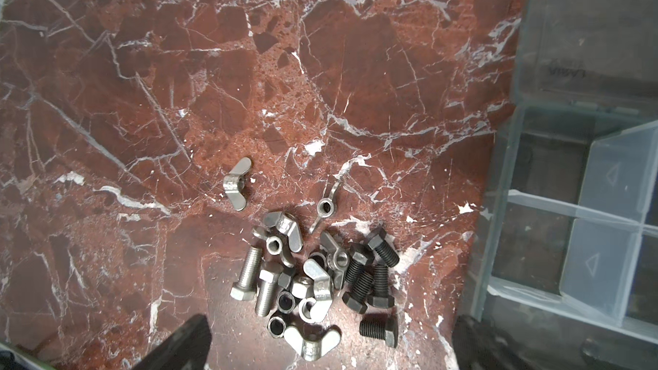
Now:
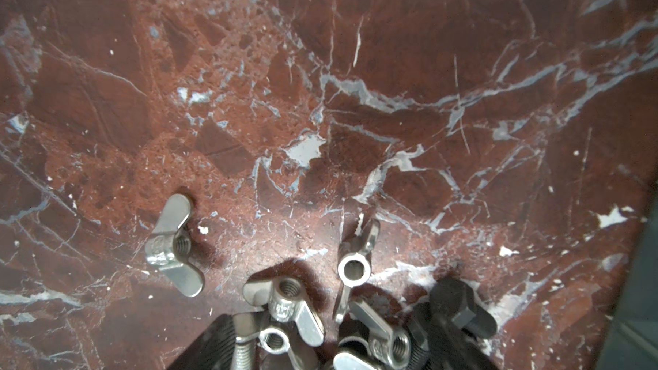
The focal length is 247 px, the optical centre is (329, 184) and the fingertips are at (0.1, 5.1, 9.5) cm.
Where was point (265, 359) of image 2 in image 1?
[266, 257]
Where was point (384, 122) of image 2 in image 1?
[354, 139]
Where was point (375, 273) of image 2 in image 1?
[338, 221]
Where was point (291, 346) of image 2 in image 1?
[282, 250]
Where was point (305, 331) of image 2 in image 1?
[292, 242]
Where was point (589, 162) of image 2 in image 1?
[452, 176]
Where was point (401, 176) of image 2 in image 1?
[359, 168]
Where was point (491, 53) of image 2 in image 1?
[405, 117]
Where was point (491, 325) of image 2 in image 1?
[394, 255]
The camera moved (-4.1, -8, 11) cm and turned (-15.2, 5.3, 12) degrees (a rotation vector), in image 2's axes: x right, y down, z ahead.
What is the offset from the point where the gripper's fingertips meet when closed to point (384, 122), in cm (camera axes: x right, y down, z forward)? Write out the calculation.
In image 1: (354, 139)
Lens distortion: small
Corrected for the turn = (354, 139) rotated by (15.2, -5.3, -12) degrees = (314, 65)
Parallax in x = 314 - 384 = -70 px
Pixels from centre = 314 - 329 = -15 px
Depth = (focal length * move right - pixels from centre * move ahead) / parallax = (247 * (-4.1) - (-15) * 11) / (-70) = (-1012.7 - (-165)) / (-70) = -847.7 / (-70) = 12.1 cm
Right of the camera: about 2.7 cm
Down from the camera: about -2.8 cm
From the fingertips = (right, down, depth) - fingertips = (2.7, -2.8, 12.1) - (0.1, 5.1, 9.5) = (2.6, -7.9, 2.6) cm
Between the fingers? no
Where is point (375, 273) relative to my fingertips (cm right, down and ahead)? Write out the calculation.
In image 1: (338, 221)
Lens distortion: small
Corrected for the turn = (338, 221) rotated by (15.2, -5.3, -12) degrees = (316, 155)
Parallax in y = 155 - 273 = -118 px
Pixels from centre = 155 - 184 = -29 px
Depth = (focal length * move down - pixels from centre * move ahead) / parallax = (247 * (-8) - (-29) * 11) / (-118) = (-1976 - (-319)) / (-118) = -1657 / (-118) = 14.0 cm
Right of the camera: about 2.7 cm
Down from the camera: about 4.7 cm
From the fingertips = (right, down, depth) - fingertips = (2.7, 4.7, 14.0) - (0.1, 5.1, 9.5) = (2.6, -0.4, 4.5) cm
Between the fingers? no
